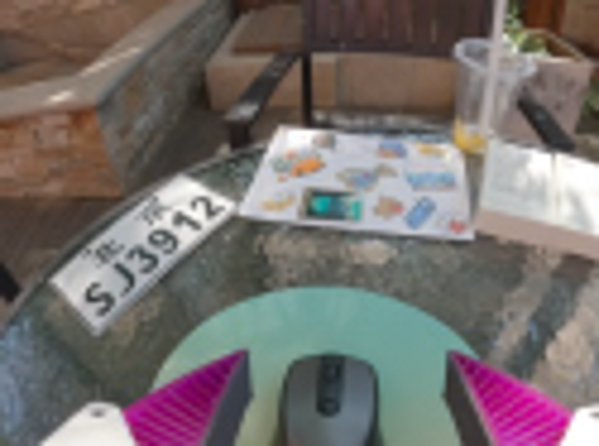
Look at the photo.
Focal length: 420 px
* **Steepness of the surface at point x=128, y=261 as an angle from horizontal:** 0 deg
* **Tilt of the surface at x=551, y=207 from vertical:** 89 deg
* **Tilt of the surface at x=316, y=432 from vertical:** 83 deg
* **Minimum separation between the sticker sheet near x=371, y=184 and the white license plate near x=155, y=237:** 0.3 in
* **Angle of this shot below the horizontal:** 43 deg
